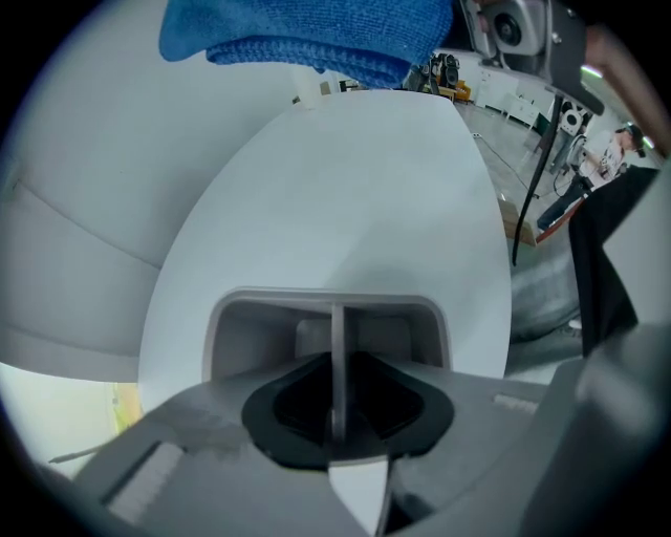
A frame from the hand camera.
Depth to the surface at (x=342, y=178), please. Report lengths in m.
About 0.252 m.
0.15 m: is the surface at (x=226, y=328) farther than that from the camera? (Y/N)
N
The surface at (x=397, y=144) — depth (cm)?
Maybe 25.6 cm.
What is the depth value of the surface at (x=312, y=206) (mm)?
246 mm, roughly.
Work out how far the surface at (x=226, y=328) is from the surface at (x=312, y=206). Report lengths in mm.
Around 217 mm.
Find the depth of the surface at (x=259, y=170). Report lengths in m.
It's roughly 0.314 m from the lens.
